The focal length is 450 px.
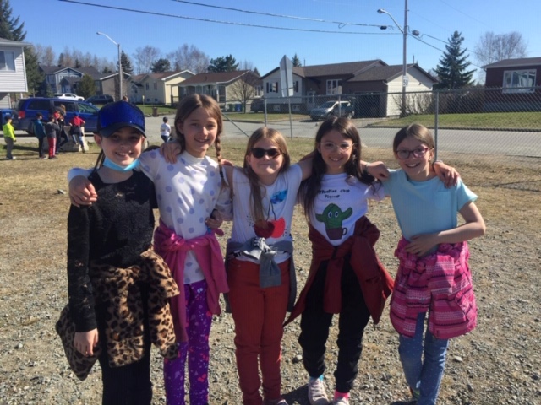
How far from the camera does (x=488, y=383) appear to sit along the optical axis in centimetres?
284

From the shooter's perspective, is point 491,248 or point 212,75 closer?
point 491,248

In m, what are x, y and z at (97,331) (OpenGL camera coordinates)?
(-0.76, -0.57, -1.97)

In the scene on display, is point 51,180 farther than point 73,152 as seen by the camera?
No

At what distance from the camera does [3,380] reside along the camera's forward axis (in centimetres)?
295

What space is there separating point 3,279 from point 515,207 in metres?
7.23

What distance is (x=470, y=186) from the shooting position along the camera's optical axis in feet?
29.6

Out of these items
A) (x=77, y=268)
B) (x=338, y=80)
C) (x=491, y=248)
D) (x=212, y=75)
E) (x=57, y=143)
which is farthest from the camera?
(x=212, y=75)

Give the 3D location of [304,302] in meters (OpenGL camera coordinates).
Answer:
(0.20, -0.59, -2.64)

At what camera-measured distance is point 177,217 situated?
2.29 m

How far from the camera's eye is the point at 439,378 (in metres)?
2.50

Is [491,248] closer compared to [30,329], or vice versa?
[30,329]

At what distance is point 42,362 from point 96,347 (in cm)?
156

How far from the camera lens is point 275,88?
5331 centimetres

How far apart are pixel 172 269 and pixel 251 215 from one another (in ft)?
1.70

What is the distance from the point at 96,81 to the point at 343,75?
47442mm

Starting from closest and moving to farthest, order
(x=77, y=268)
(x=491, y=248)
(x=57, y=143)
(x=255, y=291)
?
(x=77, y=268) < (x=255, y=291) < (x=491, y=248) < (x=57, y=143)

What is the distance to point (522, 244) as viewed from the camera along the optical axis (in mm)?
5395

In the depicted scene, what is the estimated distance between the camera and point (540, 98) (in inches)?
1122

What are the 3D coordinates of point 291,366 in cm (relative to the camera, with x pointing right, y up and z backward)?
(14, -115, -312)

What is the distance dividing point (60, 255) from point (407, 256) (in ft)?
14.4

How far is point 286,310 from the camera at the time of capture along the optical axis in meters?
2.59

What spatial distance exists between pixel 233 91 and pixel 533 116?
3940cm
